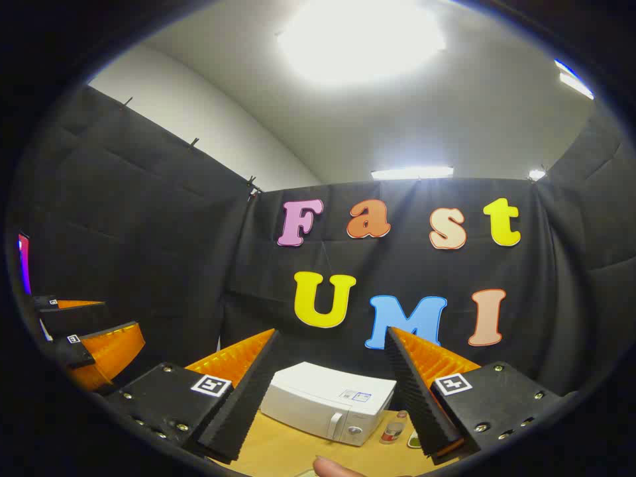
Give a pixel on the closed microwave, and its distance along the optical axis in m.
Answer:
(331,403), 0.437 m

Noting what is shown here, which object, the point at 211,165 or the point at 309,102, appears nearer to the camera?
the point at 211,165

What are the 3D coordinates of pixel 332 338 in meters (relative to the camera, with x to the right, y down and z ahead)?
(0.059, 0.522, 0.876)

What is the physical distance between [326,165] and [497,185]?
9.108 feet

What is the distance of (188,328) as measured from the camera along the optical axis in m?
0.955

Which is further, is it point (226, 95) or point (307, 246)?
point (226, 95)

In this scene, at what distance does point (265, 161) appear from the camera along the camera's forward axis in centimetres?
269.7

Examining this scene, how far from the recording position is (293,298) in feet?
3.403

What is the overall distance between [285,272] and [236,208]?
0.583 m

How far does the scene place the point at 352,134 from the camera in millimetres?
2524

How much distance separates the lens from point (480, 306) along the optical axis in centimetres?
66.4

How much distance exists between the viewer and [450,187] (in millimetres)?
979

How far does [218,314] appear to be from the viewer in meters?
1.080

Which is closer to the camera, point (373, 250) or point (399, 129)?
point (373, 250)

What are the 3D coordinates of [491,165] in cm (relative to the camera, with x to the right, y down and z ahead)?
(251.3, -126.0, 217.0)

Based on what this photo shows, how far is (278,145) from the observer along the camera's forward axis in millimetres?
2848

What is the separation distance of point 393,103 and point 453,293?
7.675ft

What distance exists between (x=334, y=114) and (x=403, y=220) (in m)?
2.087
